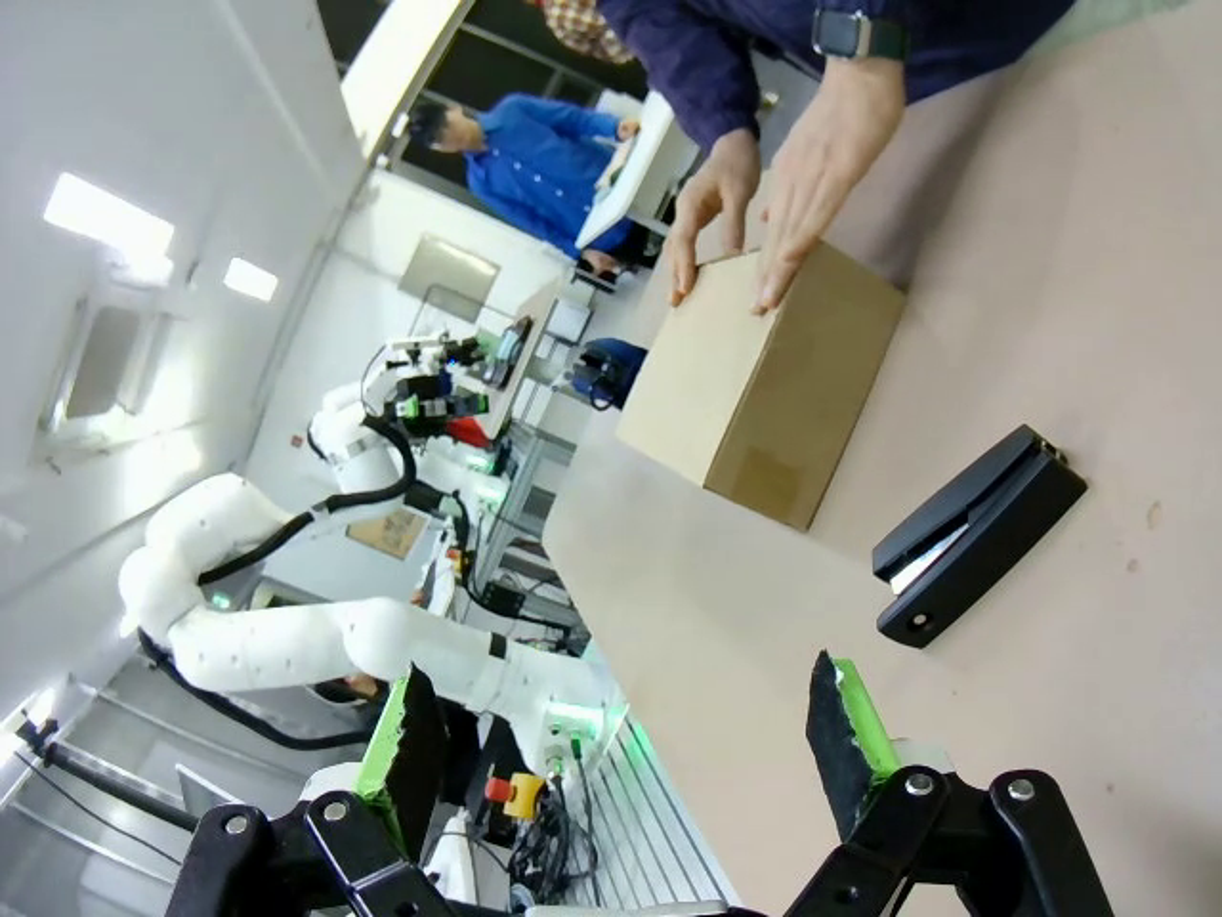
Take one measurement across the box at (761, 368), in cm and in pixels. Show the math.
Actual size ~ 17.7 cm
Edge pixels: (706, 488), (819, 246)
Size in pixels = sqrt((819 - 706)**2 + (488 - 246)**2) = 267 px
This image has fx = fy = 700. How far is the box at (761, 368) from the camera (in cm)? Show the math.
Distance = focal length * actual size / size in pixels = 700 * 17.7 / 267 = 46.4 cm
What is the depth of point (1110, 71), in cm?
29.1
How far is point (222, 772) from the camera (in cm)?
342.1
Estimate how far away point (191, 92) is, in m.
2.18
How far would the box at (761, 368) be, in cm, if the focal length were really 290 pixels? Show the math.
Distance = focal length * actual size / size in pixels = 290 * 17.7 / 267 = 19.2 cm
